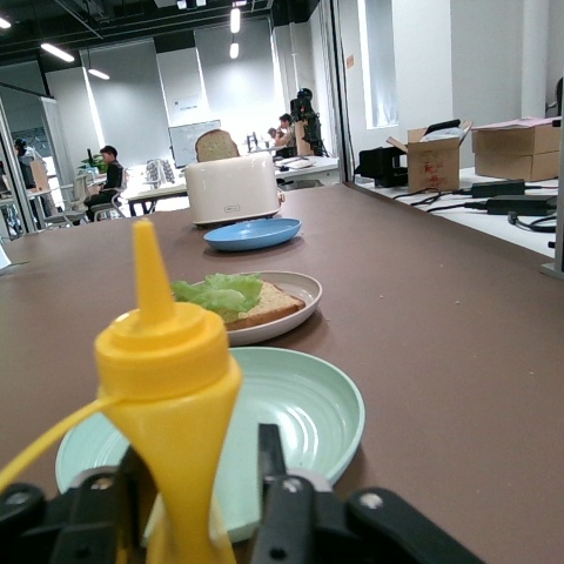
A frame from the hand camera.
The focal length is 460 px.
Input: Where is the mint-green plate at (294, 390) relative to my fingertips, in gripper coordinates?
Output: 0.053 meters to the right; 0.042 meters down; 0.179 meters forward
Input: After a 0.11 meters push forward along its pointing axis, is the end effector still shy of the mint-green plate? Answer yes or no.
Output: yes
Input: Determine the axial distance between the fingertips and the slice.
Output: 0.331 meters
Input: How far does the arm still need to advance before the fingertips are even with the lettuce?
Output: 0.279 meters
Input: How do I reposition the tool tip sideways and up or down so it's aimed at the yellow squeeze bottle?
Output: 0.007 meters to the left; 0.045 meters up
